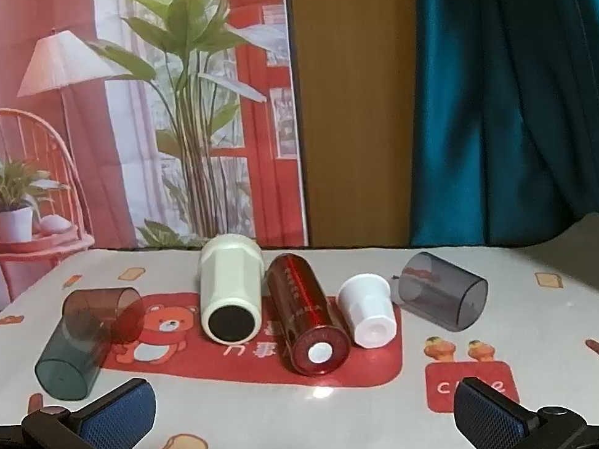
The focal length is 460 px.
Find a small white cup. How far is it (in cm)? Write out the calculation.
Location: (365, 294)
Edge pixels: (360, 274), (373, 348)
Size in pixels = sqrt((373 - 360)^2 + (348 - 274)^2) = 75 px
Actual size: about 8.8 cm
Distance from the camera = focal length * actual size / size in pixels = 460 * 8.8 / 75 = 54.0 cm
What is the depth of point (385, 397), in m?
0.439
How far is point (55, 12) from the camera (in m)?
0.738
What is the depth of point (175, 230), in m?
0.994
